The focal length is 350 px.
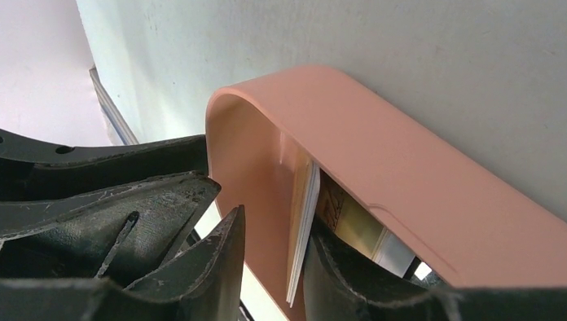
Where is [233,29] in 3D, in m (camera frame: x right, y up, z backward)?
(-0.026, 0.068, -0.186)

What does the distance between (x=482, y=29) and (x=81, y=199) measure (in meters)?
0.150

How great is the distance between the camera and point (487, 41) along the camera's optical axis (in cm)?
8.9

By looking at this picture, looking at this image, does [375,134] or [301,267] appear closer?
[375,134]

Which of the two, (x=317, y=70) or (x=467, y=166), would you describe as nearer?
(x=467, y=166)

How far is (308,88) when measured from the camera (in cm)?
11.6

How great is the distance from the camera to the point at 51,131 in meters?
0.671

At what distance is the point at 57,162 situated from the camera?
0.165 m

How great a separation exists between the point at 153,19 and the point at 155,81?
0.237ft

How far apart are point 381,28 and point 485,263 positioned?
7.5cm

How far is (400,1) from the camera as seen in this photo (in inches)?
4.11

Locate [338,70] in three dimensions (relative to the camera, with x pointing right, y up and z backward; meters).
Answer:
(0.019, 0.032, -0.126)

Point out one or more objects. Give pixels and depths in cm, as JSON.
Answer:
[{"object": "upright pale card", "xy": [301, 230], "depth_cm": 13.2}]

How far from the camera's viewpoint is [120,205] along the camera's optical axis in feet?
0.458

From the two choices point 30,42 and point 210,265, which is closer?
point 210,265

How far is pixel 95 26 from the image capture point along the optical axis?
1.499 feet

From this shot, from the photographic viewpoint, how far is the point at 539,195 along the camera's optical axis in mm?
92

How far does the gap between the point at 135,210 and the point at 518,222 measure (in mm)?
131
